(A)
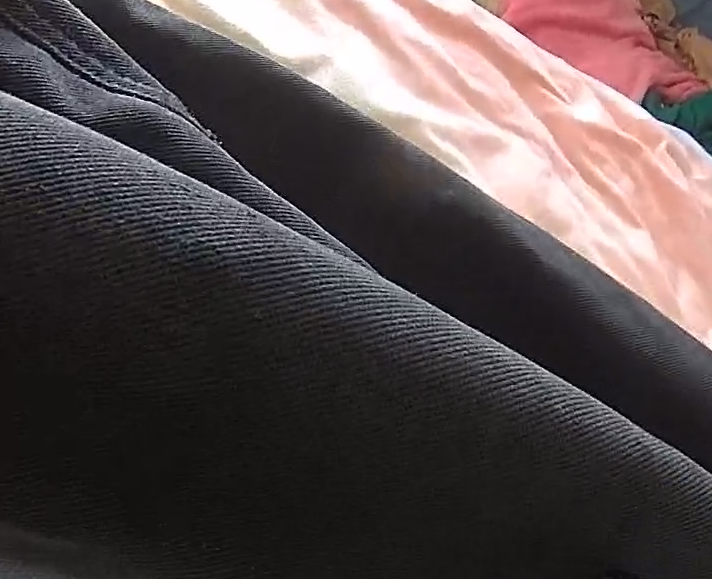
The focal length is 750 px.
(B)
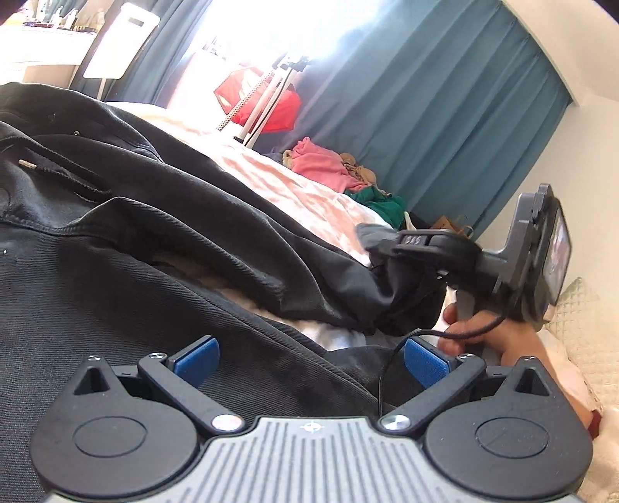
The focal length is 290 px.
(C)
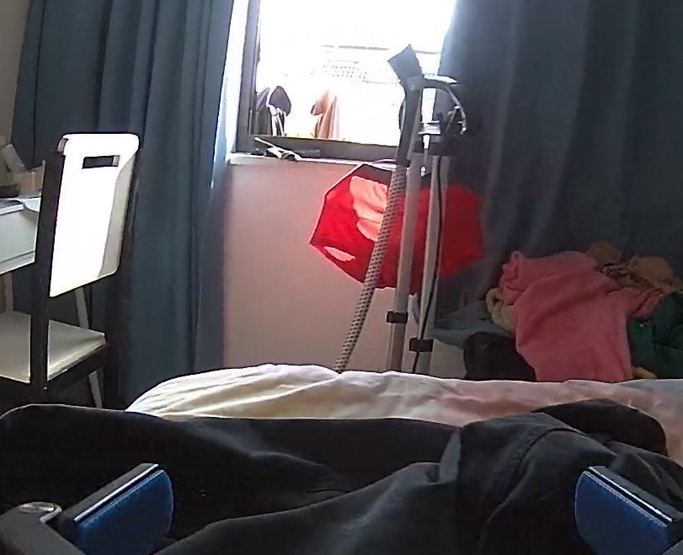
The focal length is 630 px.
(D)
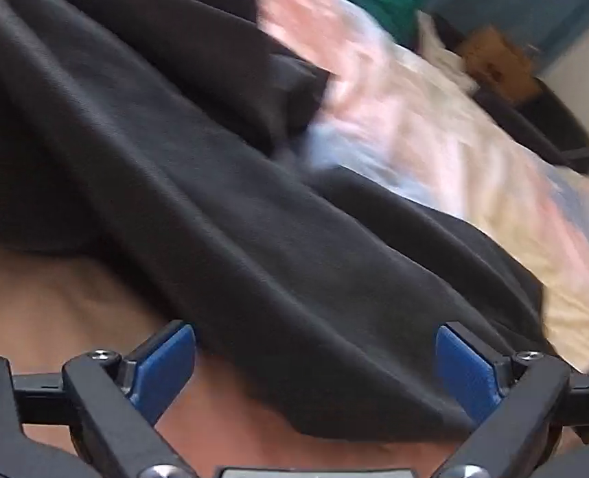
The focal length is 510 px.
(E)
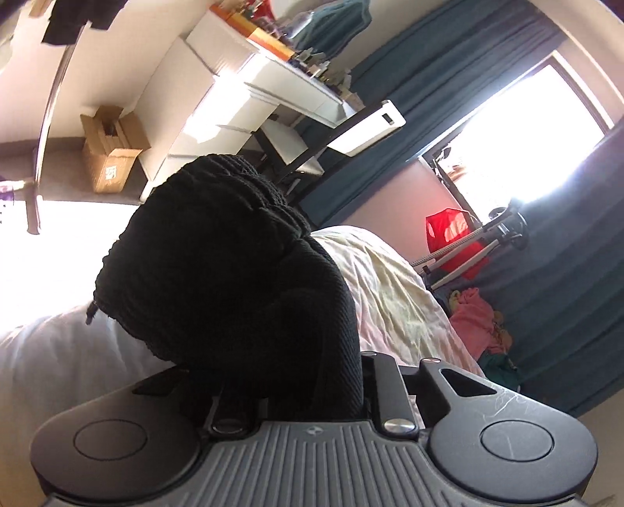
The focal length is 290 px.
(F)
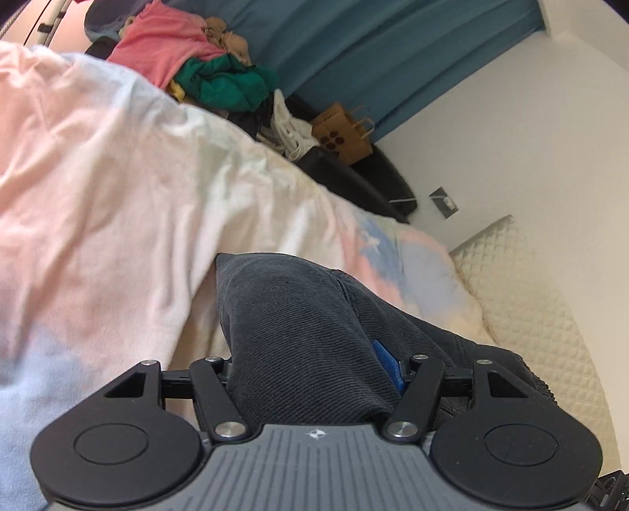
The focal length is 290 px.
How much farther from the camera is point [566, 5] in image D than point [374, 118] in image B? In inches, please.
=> 12.4 in.
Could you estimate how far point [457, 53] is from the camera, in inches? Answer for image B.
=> 52.7 in.
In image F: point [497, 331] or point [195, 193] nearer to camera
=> Point [195, 193].
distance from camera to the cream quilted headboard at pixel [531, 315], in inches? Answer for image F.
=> 37.2 in.
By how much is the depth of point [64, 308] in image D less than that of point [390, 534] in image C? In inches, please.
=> 6.4 in.
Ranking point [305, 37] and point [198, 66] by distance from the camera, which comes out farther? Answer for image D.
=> Point [305, 37].
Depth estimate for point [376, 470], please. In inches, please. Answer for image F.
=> 1.9 in.
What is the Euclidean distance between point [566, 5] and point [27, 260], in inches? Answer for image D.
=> 94.1 in.
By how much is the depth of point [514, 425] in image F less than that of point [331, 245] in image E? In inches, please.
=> 22.0 in.
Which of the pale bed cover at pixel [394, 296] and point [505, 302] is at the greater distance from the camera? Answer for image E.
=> Point [505, 302].
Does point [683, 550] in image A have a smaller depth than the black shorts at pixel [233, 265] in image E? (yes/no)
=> No.
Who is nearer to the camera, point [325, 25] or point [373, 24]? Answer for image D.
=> Point [325, 25].
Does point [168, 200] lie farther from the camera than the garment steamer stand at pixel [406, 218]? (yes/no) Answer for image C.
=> Yes.
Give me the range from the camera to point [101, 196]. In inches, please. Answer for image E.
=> 38.2 in.
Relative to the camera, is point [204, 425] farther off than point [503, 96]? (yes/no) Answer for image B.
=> No.
